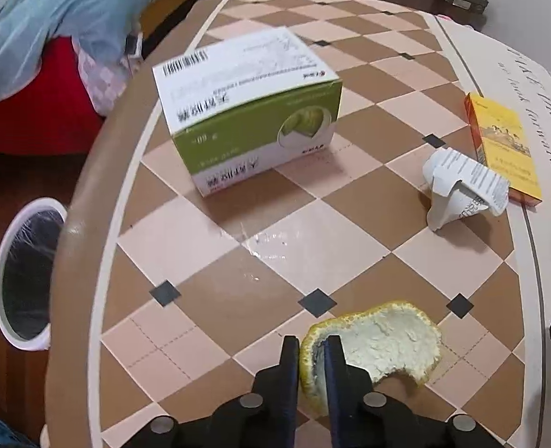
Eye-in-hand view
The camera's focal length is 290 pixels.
Seen from the camera, the point at (91, 302) lies at a depth of 153 mm.
Seen from the camera, of the point at (309, 29) and the point at (193, 346) the further one is the point at (309, 29).
In the depth comparison of the point at (321, 404) and the point at (528, 149), the closer one is the point at (321, 404).
The distance from the camera to the point at (480, 320) is 133 mm.
From the viewpoint of this photo, the point at (494, 362) is 121 mm away.
The vector from the point at (528, 149) to the point at (193, 346) has a length of 295 mm.
